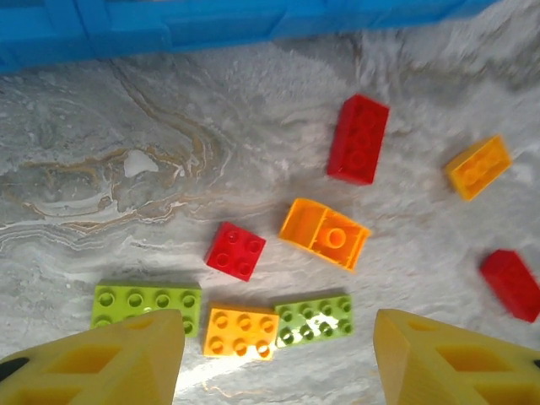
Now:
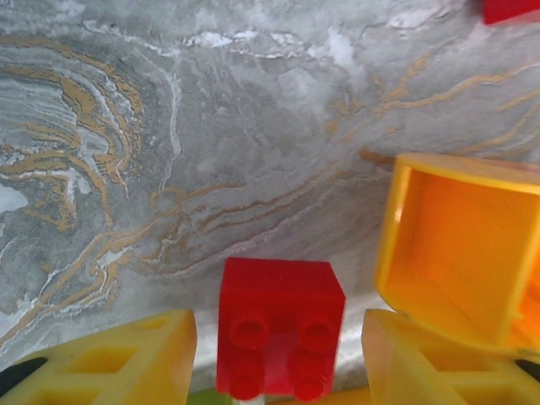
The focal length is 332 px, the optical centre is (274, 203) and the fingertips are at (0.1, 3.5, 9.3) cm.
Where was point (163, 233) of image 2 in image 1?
[202, 202]
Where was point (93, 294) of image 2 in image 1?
[161, 216]
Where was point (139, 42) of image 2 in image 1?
[225, 137]
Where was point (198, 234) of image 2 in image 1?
[215, 207]
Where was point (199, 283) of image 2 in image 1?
[206, 228]
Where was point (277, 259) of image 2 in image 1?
[240, 229]
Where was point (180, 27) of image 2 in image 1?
[239, 139]
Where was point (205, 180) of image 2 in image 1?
[226, 188]
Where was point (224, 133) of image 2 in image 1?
[239, 176]
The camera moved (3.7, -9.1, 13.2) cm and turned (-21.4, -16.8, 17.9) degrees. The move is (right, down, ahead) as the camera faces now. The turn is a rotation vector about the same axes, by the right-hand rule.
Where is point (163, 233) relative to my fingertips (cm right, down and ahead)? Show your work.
Same point in image 1: (202, 202)
Lens distortion: small
With the camera's turn undone = (202, 202) rotated by (21.4, 16.8, -17.9) degrees = (282, 83)
Shift in y = 83 - 233 = -150 px
Pixels from centre = 83 - 203 = -120 px
Depth = (focal length * move down - pixels from centre * move ahead) / shift = (332 * (-9.1) - (-120) * 13.2) / (-150) = (-3021.2 - (-1584)) / (-150) = -1437.2 / (-150) = 9.6 cm
Right of the camera = (x - centre x) * depth / focal length = (163 - 274) * 9.6 / 332 = -3.2 cm
Down from the camera = (y - centre y) * depth / focal length = (233 - 203) * 9.6 / 332 = 0.9 cm
From the fingertips = (right, down, depth) - fingertips = (-3.2, 0.9, 9.6) - (0.1, 3.5, 9.3) = (-3.3, -2.6, 0.3) cm
Between the fingers? no
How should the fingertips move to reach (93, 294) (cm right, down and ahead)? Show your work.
Same point in image 1: (161, 216)
Lens distortion: small
With the camera's turn undone = (161, 216) rotated by (21.4, 16.8, -17.9) degrees = (249, 111)
Shift in y = 111 - 294 = -183 px
Pixels from centre = 111 - 203 = -92 px
Depth = (focal length * move down - pixels from centre * move ahead) / shift = (332 * (-9.1) - (-92) * 13.2) / (-183) = (-3021.2 - (-1214.4)) / (-183) = -1806.8 / (-183) = 9.9 cm
Right of the camera = (x - centre x) * depth / focal length = (93 - 274) * 9.9 / 332 = -5.4 cm
Down from the camera = (y - centre y) * depth / focal length = (294 - 203) * 9.9 / 332 = 2.7 cm
From the fingertips = (right, down, depth) - fingertips = (-5.4, 2.7, 9.9) - (0.1, 3.5, 9.3) = (-5.5, -0.8, 0.6) cm
Between the fingers? no
